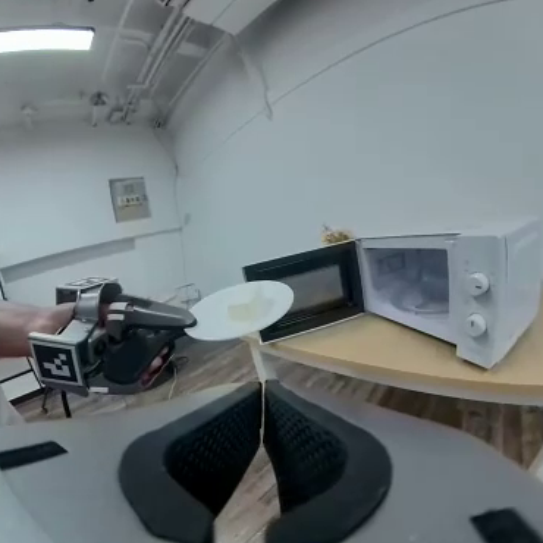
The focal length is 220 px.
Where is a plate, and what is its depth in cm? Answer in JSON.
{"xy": [242, 310], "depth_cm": 27.1}
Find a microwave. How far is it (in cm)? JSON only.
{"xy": [455, 285], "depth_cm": 35.4}
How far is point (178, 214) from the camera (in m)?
2.828
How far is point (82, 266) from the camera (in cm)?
205.4
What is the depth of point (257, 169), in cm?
175.4
